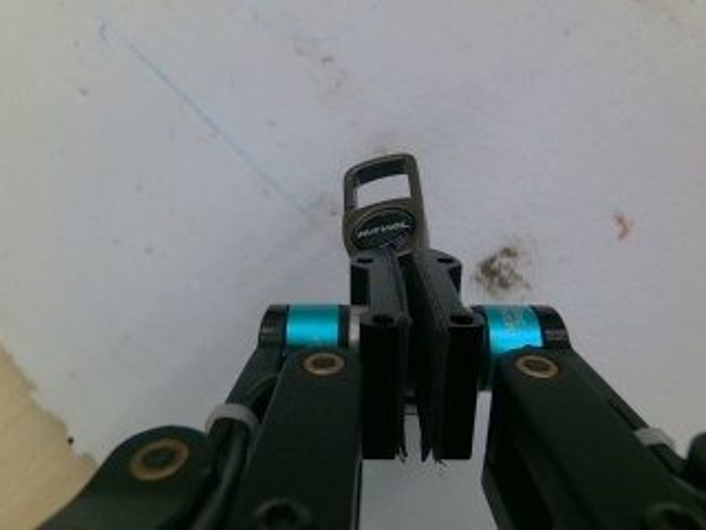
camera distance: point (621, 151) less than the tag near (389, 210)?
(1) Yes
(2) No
(2) No
